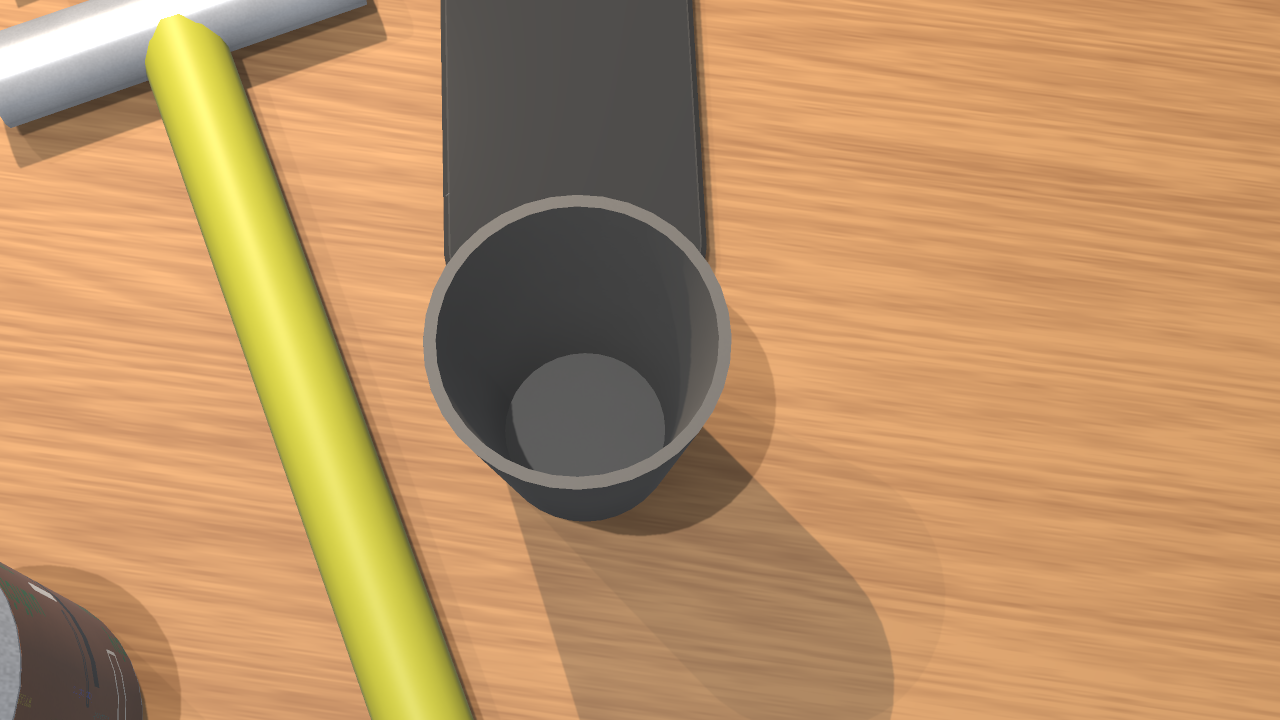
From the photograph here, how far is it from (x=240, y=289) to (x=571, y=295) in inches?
3.68

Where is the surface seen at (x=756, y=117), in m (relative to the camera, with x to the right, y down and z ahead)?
(0.035, -0.072, 0.539)

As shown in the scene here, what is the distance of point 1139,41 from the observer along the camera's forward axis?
1.795 feet

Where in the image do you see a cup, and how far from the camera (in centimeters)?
[578,351], 51.2 centimeters

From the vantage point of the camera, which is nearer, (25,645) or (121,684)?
(25,645)

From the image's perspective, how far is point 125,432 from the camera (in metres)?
0.510

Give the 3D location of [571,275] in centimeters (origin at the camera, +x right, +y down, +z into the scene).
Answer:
(-1.8, -2.2, 46.8)

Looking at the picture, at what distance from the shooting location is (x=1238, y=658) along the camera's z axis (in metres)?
0.494

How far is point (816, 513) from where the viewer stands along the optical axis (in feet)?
1.655

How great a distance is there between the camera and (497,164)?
52.5 centimetres

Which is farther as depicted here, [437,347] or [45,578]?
[45,578]

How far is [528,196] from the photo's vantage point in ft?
1.713

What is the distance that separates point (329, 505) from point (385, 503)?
0.050 ft

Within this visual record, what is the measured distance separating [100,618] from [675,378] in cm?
17.0

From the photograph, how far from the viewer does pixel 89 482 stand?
50.5 cm

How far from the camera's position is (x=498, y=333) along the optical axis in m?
0.474

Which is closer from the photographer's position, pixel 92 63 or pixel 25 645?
pixel 25 645

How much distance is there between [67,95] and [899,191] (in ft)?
0.798
